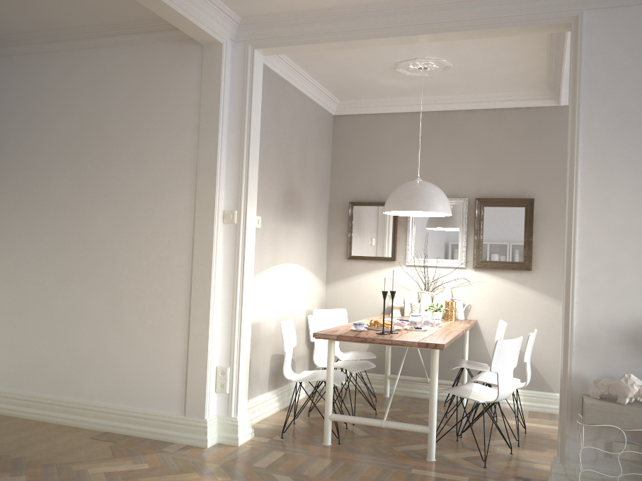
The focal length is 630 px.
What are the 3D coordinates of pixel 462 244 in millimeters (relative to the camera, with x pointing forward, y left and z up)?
(5732, -1287, -36)

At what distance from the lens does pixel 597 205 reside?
135 inches

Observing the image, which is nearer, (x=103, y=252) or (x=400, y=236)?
(x=103, y=252)

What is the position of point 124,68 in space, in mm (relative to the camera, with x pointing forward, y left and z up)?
(4361, 1373, 1202)

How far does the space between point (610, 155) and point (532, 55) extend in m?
1.48

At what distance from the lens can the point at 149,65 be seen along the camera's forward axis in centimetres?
429

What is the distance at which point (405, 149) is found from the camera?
597 centimetres

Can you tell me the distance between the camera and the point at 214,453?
12.7 ft

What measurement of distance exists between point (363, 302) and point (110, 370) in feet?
8.45

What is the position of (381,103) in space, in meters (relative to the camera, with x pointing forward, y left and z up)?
(6.01, -0.58, 1.31)

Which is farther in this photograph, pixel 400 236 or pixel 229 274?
pixel 400 236

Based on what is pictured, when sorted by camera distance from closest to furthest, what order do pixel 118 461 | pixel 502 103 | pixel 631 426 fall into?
pixel 631 426, pixel 118 461, pixel 502 103

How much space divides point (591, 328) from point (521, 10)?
182 cm

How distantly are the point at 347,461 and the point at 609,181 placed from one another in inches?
87.2

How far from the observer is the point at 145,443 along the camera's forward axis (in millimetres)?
4008

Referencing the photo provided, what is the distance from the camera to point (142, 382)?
165 inches

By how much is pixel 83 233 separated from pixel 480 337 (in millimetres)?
3476

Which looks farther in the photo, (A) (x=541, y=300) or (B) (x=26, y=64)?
(A) (x=541, y=300)

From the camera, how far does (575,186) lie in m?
3.47

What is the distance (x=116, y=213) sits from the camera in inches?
170

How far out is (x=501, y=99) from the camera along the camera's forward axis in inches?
222

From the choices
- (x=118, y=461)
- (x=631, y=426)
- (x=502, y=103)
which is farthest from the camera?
(x=502, y=103)

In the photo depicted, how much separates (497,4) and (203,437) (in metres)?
3.17
